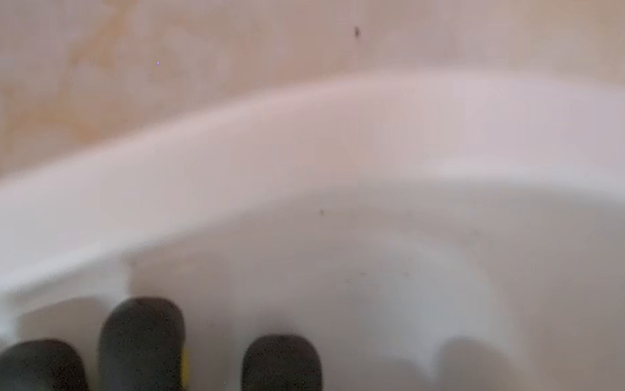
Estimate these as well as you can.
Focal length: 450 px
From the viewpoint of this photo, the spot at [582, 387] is 10 centimeters away.
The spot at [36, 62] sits 9 centimeters from the camera.
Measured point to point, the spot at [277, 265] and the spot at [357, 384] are 3 centimeters apart.
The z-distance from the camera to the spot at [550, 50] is 9 centimeters.
